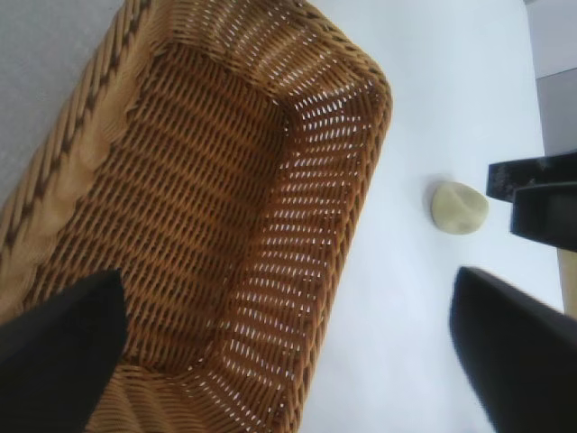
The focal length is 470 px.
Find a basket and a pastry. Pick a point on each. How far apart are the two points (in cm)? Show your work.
Basket: pixel (208, 207), depth ≈ 33.1 cm
Pastry: pixel (459, 206), depth ≈ 49.6 cm
Offset in the image plane ≈ 23.6 cm
Depth offset = 49.6 - 33.1 = 16.5 cm
Straight-line distance = √(offset in the image plane² + depth offset²) = √(23.6² + 16.5²) = 28.8 cm
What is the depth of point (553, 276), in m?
0.650
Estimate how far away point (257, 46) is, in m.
0.321
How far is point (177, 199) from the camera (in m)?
0.318
